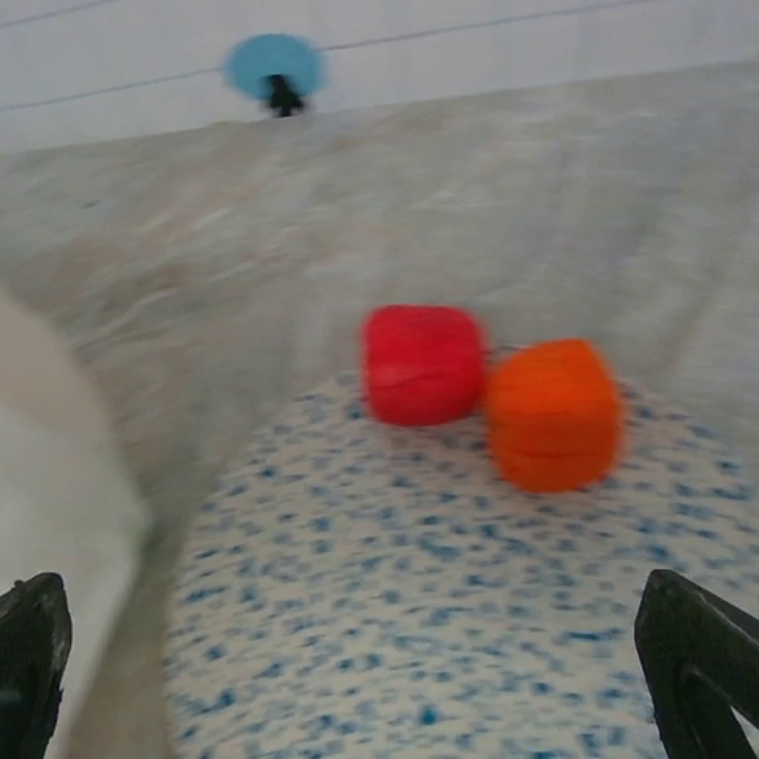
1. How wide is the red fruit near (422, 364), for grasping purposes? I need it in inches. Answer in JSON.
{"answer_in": 2.2}
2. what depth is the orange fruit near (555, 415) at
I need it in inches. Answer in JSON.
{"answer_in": 9.2}
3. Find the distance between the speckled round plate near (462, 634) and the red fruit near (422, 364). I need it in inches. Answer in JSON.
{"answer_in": 4.4}
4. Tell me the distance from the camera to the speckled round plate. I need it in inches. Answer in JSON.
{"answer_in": 9.8}
